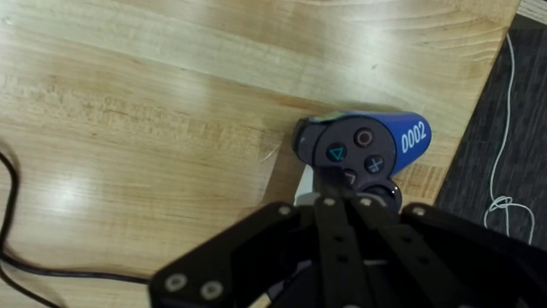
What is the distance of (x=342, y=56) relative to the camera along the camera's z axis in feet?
0.664

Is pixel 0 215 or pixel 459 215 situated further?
pixel 459 215

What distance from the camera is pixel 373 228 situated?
106 millimetres

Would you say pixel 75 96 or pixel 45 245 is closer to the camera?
pixel 75 96

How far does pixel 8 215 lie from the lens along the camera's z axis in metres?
0.197

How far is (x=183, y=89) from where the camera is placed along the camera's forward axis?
19.3cm

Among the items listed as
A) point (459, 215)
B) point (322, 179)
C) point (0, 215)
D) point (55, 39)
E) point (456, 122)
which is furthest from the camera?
point (459, 215)

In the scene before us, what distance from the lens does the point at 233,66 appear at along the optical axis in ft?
0.634

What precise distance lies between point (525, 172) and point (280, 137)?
182.1 centimetres

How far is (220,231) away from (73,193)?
9.8 cm

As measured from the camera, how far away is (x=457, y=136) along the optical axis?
0.236 meters

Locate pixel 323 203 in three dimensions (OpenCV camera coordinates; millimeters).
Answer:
(20, 19, 126)

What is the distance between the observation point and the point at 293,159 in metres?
0.219

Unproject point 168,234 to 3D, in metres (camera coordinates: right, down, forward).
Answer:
(-0.076, 0.056, 0.221)

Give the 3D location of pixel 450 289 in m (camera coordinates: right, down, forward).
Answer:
(0.041, 0.032, 0.074)

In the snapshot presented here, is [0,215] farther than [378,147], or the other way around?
[0,215]

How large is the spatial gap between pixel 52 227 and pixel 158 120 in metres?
0.101

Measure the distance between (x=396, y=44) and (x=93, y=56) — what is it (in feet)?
0.608

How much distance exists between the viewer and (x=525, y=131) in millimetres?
1474

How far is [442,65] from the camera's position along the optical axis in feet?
0.707

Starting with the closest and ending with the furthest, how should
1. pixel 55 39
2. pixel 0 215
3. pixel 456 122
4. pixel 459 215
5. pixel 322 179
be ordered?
pixel 322 179 < pixel 55 39 < pixel 0 215 < pixel 456 122 < pixel 459 215

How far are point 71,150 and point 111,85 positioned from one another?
1.91 inches

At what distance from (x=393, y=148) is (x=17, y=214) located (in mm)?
236
